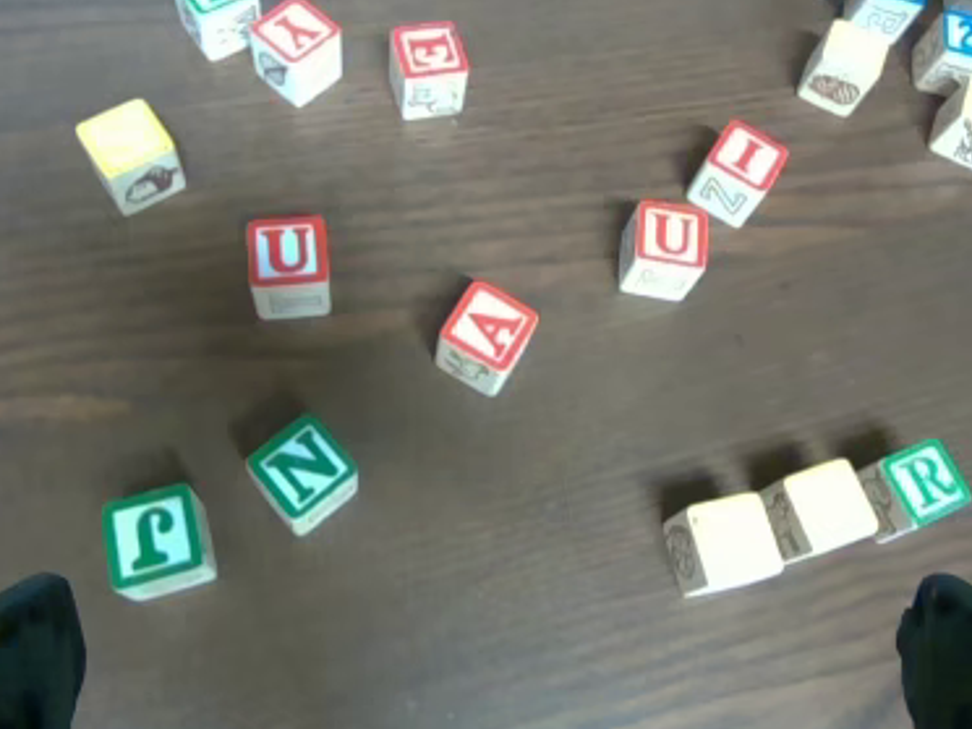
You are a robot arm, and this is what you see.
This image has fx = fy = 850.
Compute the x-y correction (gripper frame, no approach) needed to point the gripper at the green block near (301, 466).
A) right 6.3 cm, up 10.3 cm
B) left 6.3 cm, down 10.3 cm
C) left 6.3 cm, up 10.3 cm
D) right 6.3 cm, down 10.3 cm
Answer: B
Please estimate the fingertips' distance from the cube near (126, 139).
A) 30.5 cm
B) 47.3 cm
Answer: A
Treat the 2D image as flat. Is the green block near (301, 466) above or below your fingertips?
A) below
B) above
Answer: B
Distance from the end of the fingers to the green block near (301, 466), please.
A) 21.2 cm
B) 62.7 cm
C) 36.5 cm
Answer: A
